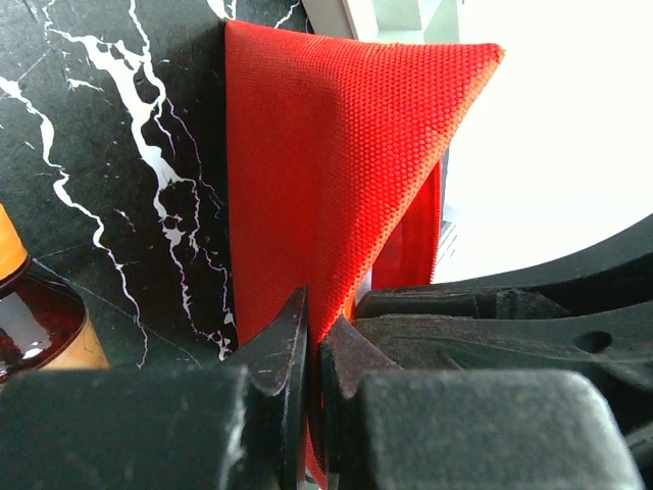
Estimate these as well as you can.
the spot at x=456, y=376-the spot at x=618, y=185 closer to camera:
The spot at x=456, y=376.
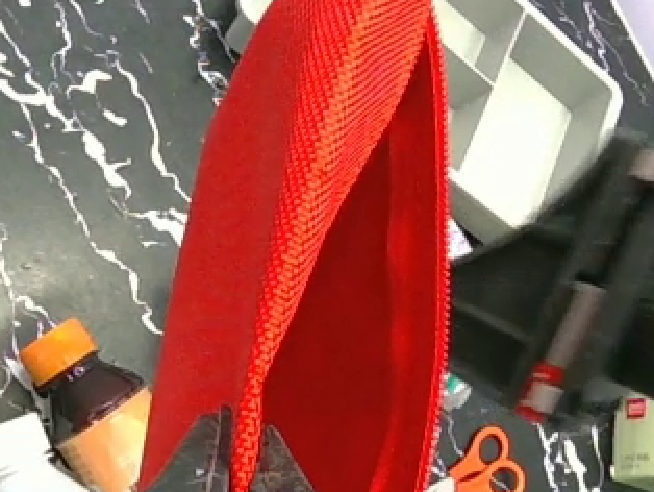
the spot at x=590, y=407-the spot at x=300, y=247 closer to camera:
The spot at x=300, y=247.
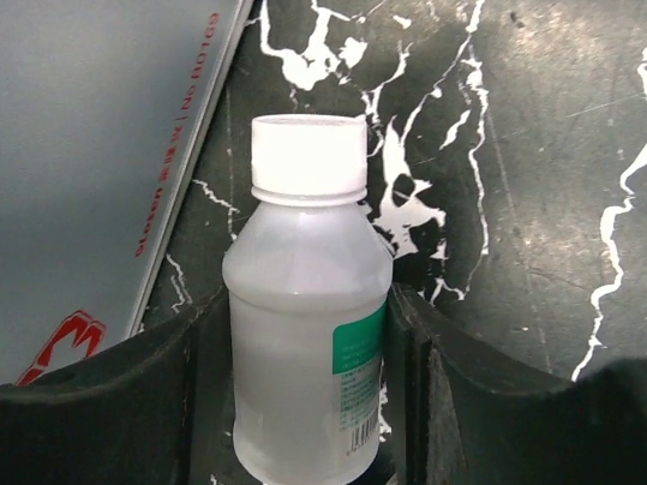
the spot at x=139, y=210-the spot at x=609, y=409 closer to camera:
The spot at x=609, y=409.
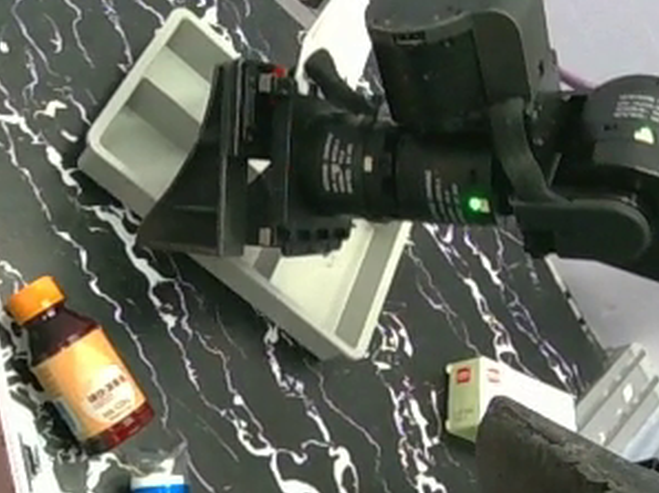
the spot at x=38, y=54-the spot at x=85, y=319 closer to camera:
The spot at x=85, y=319.
